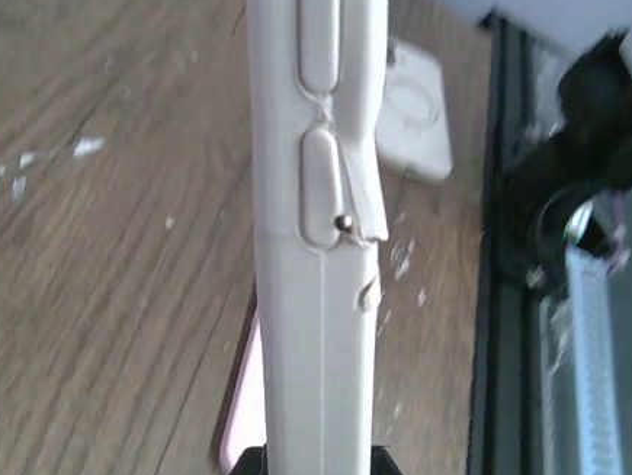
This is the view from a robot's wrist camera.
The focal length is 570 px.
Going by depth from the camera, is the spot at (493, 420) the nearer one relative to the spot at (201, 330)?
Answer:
no
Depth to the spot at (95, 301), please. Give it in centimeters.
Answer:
around 30.2 cm
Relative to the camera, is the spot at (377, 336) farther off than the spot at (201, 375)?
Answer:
yes
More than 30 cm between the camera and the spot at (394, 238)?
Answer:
yes
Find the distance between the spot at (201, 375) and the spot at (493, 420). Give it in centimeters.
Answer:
around 19.9 cm
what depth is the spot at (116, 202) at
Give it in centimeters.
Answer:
around 34.1 cm
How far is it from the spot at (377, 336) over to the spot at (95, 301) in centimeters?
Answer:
around 17.6 cm
